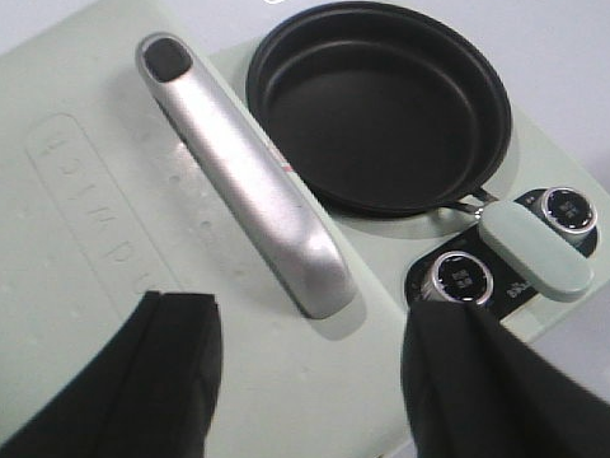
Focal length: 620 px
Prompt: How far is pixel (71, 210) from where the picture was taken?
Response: 10.8 in

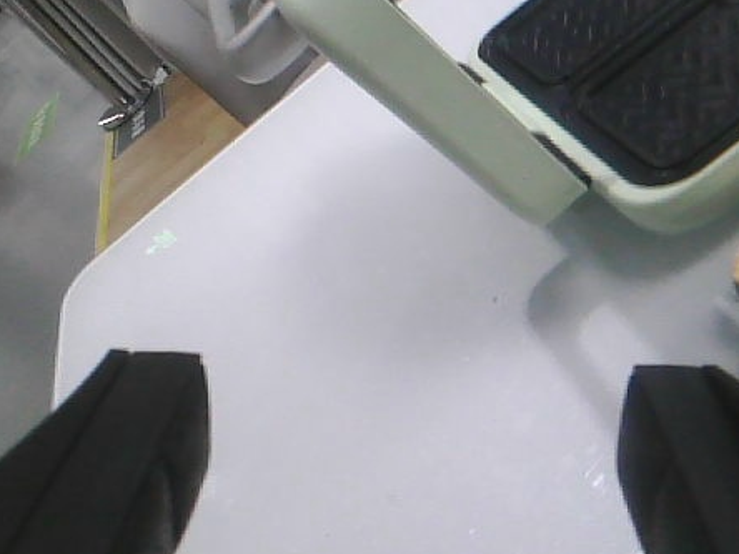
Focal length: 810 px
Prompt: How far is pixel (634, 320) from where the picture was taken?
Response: 16.0 in

